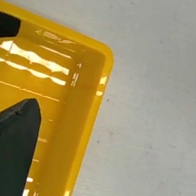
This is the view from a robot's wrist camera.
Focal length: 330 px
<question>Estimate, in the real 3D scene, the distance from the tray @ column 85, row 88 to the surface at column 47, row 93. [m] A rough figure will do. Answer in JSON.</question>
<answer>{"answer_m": 0.05}</answer>
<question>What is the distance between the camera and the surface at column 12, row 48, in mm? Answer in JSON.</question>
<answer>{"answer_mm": 388}</answer>
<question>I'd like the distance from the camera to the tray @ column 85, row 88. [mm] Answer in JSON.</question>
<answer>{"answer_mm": 391}</answer>
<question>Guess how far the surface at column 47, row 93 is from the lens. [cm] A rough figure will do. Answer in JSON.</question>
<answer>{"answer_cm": 41}</answer>
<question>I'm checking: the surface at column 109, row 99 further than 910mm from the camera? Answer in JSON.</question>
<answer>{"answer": false}</answer>
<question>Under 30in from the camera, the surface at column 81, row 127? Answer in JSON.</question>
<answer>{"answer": true}</answer>
